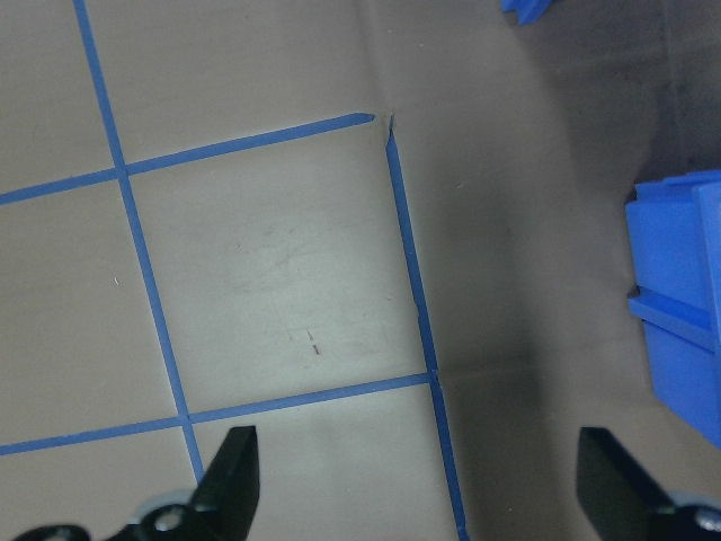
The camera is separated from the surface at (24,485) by 20.4 inches.
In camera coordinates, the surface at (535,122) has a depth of 17.3 inches.
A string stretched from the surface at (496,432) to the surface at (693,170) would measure 11.2 inches.
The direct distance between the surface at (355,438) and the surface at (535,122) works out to 12.8 inches.
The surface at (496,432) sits 18.9 inches from the camera.
